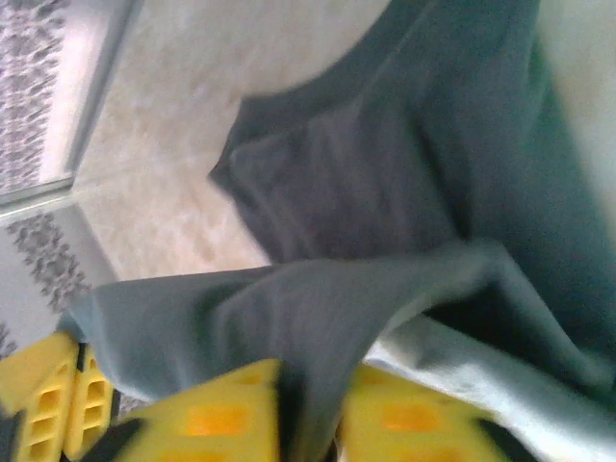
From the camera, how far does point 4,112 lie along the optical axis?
0.418 metres

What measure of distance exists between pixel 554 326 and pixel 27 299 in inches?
29.21

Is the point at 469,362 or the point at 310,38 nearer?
the point at 469,362

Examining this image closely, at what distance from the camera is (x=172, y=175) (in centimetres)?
38.9

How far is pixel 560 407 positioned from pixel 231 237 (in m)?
0.277

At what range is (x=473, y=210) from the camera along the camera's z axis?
19.0 centimetres

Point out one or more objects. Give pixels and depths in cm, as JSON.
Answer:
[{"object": "t-shirt", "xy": [385, 173], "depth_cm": 21.5}]

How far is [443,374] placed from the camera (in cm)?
16.3

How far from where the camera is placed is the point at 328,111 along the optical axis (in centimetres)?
22.7

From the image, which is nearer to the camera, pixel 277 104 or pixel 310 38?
pixel 310 38

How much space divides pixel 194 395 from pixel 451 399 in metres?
0.048

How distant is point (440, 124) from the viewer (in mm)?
188

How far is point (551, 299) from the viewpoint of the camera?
0.181 meters

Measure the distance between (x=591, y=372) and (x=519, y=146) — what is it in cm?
10.5

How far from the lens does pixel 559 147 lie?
15.8 cm

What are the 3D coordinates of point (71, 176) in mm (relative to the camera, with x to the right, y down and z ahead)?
(-390, -97, 619)

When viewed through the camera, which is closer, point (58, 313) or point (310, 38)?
point (310, 38)

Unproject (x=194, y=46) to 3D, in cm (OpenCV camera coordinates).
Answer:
(-8.7, -14.5, 28.8)
